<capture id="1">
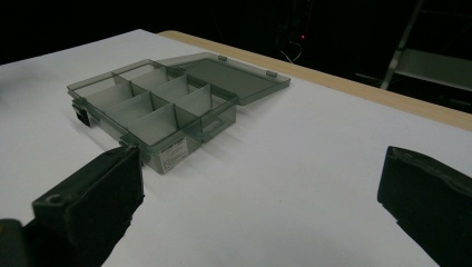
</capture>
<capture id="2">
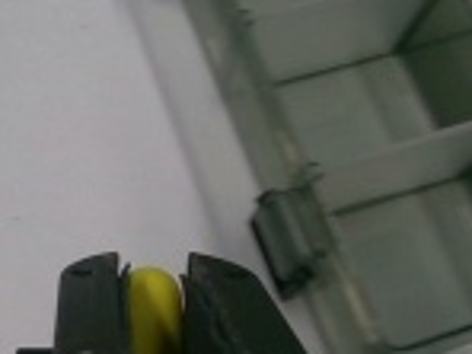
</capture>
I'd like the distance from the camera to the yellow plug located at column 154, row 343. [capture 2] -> 89 millimeters, roughly.
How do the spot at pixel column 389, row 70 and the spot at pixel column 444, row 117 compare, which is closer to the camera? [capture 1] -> The spot at pixel column 444, row 117.
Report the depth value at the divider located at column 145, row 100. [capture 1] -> 314 millimeters or so.
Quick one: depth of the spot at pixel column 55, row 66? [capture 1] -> Roughly 492 millimeters.
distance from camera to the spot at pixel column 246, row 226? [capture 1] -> About 208 millimeters from the camera.
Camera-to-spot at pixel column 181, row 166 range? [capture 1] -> Around 266 millimeters.
